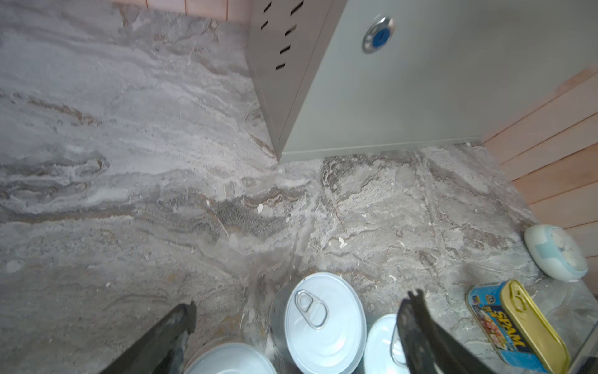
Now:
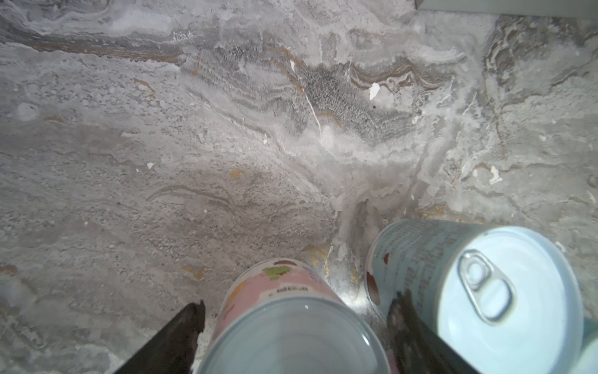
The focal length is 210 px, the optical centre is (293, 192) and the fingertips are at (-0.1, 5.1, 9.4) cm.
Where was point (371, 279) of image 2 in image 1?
[271, 329]
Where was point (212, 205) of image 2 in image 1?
[154, 303]
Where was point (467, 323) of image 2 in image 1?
[305, 331]
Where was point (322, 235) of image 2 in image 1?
[236, 306]
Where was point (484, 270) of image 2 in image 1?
[309, 299]
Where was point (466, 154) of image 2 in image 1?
[322, 233]
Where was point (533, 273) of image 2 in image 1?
[337, 294]
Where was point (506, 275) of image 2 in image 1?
[321, 299]
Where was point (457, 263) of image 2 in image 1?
[293, 299]
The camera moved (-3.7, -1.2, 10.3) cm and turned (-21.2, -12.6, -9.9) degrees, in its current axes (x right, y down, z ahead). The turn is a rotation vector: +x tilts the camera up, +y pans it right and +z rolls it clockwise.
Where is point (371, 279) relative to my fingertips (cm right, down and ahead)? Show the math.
In image 1: (271, 329)
Lens distortion: small
With the camera's turn undone = (271, 329) rotated by (21.2, 12.6, 9.9) degrees = (304, 235)
Disparity in x = 304 - 371 = -67 px
Pixels from centre = 304 - 293 = 11 px
Depth = (focal length * move right - pixels from centre * move ahead) / disparity = (210 * (-3.7) - 11 * 10.3) / (-67) = (-777 - 113.3) / (-67) = -890.3 / (-67) = 13.3 cm
Right of the camera ≈ 5.0 cm
Down from the camera ≈ 5.2 cm
Offset = (right, down, depth) - fingertips = (5.0, 5.2, 13.3) - (-0.1, 5.1, 9.4) = (5.1, 0.1, 3.9) cm
Is that point where the fingertips would close? no
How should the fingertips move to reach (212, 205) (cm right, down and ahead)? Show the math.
In image 1: (154, 303)
Lens distortion: small, but non-square pixels can throw off triangulation
Depth ≈ 13.3 cm
Right of the camera = (x - centre x) * depth / focal length = (212 - 293) * 13.3 / 210 = -5.1 cm
Down from the camera = (y - centre y) * depth / focal length = (205 - 192) * 13.3 / 210 = 0.8 cm
Offset = (right, down, depth) - fingertips = (-5.1, 0.8, 13.3) - (-0.1, 5.1, 9.4) = (-5.0, -4.3, 3.9) cm
Is that point where the fingertips would close? no
